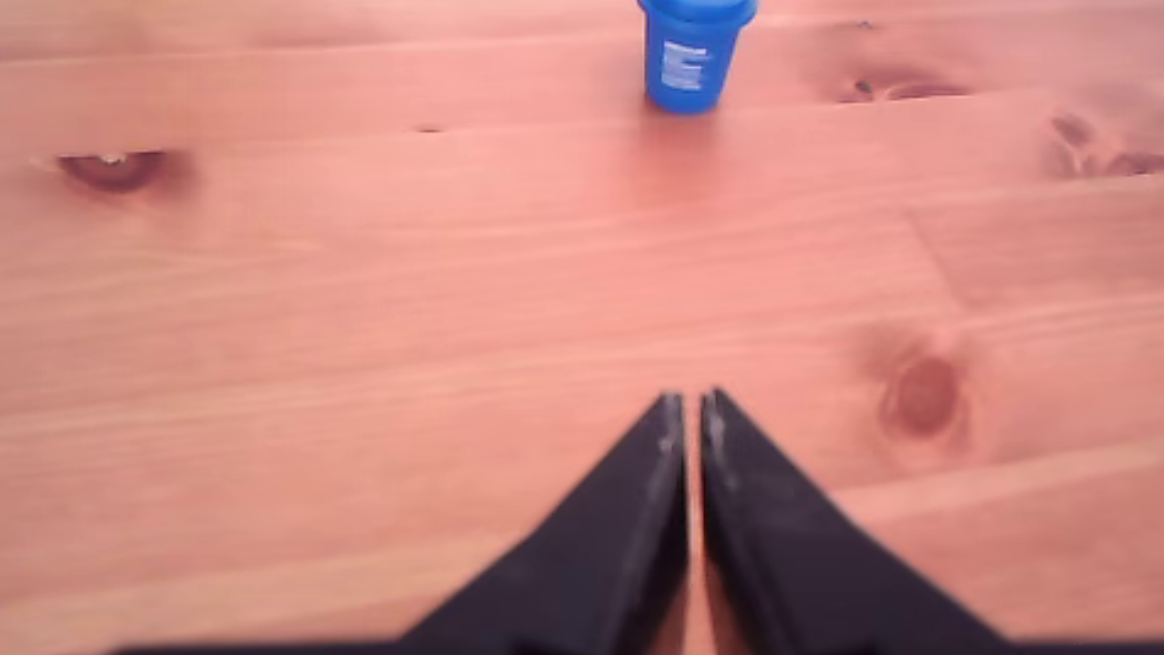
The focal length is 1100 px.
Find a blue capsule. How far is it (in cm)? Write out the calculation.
Pixel: (697, 33)
Endpoints: (645, 33), (741, 33)
Span in the image = 741 - 645 = 96 px
Actual span ≈ 2.9 cm
Depth = focal length × actual span / span in the image = 1100 × 2.9 / 96 = 33.2 cm
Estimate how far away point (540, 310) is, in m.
0.284
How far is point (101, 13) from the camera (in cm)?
35.8
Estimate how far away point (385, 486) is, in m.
0.241
